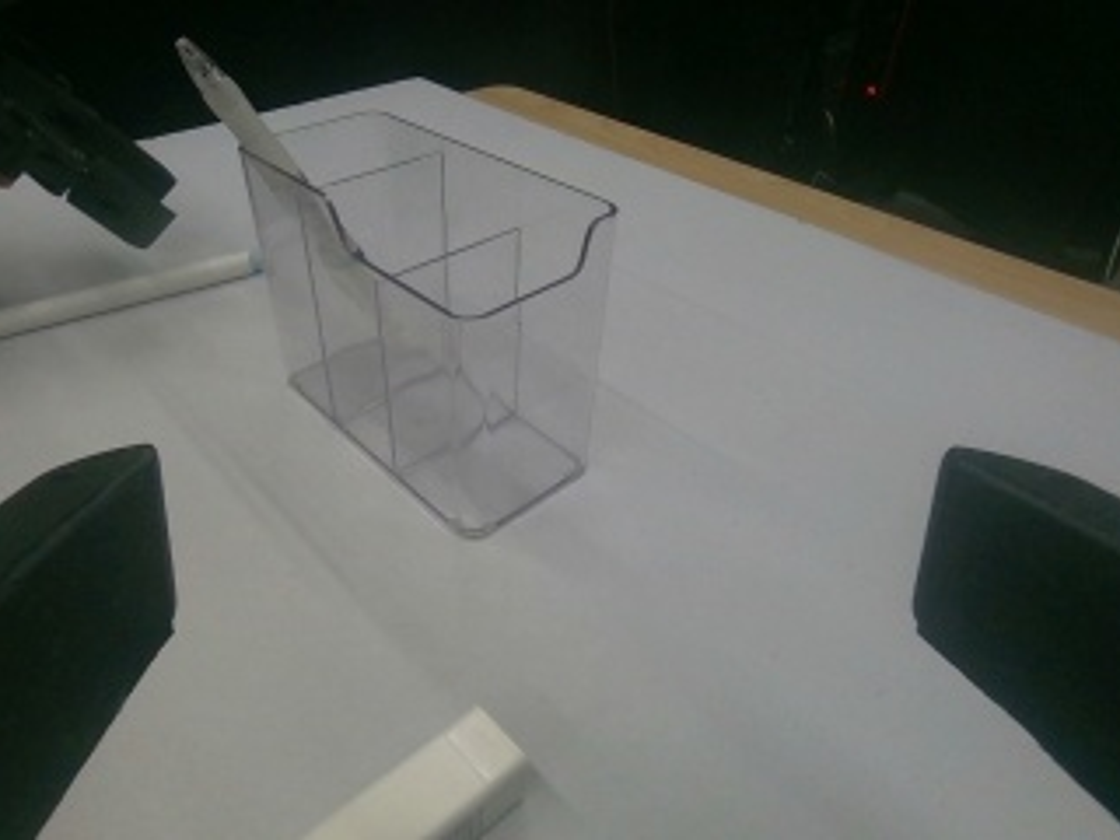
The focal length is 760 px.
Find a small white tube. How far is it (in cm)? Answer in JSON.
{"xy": [43, 313], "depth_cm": 36.2}
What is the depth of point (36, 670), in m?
0.064
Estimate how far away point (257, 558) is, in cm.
25.0
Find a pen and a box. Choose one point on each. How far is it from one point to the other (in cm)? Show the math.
Pen: pixel (225, 96), depth ≈ 24.8 cm
Box: pixel (372, 222), depth ≈ 27.2 cm
Offset in the image plane ≈ 5.7 cm
Depth offset = 27.2 - 24.8 = 2.4 cm
Straight-line distance = sqrt(offset in the image plane^2 + depth offset^2) = sqrt(5.7^2 + 2.4^2) = 6.2 cm
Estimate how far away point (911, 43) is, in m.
1.791
